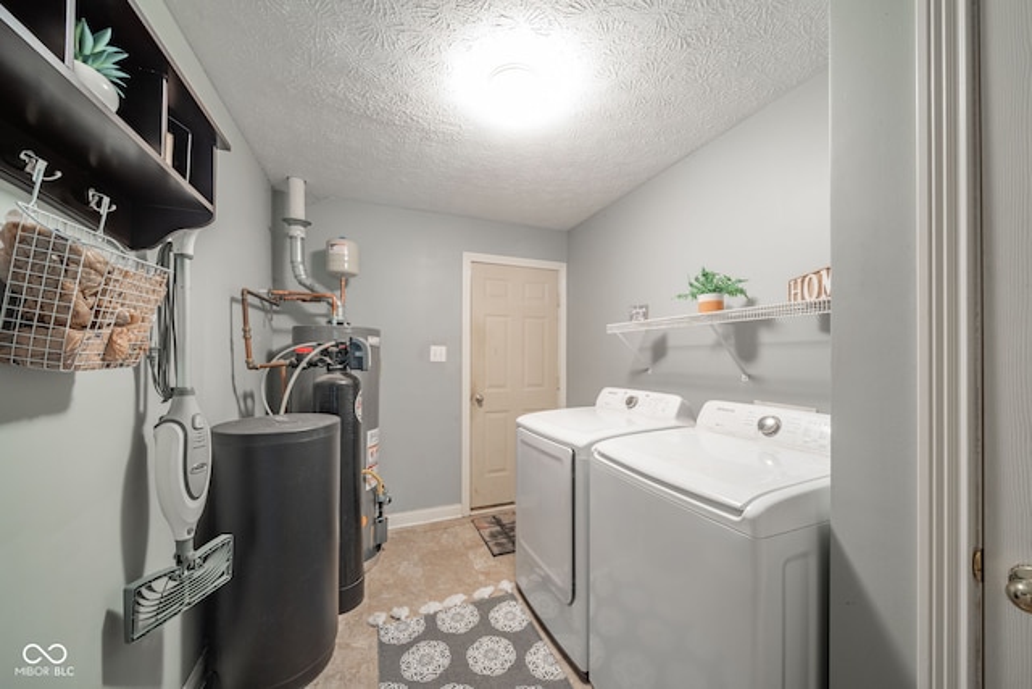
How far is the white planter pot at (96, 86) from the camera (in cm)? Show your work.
Edges: (73, 61), (119, 104)
Physical size ~ 12.3 cm
Size in the image = sqrt((119 - 73)**2 + (104 - 61)**2) = 63 px
Focal length ~ 360 px
Distance from the camera = focal length * physical size / size in the image = 360 * 12.3 / 63 = 70.3 cm
